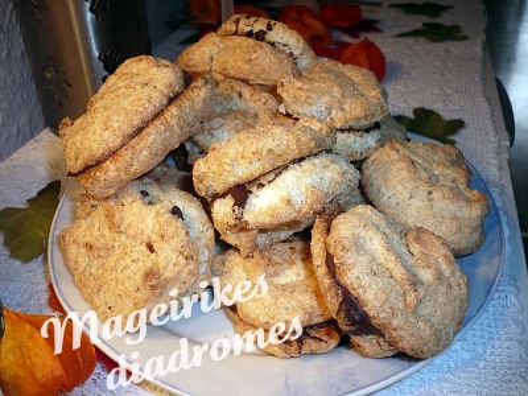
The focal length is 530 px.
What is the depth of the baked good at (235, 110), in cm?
29.6
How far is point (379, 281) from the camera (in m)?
0.201
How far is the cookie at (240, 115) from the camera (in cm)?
29.6
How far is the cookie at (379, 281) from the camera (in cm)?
21.8
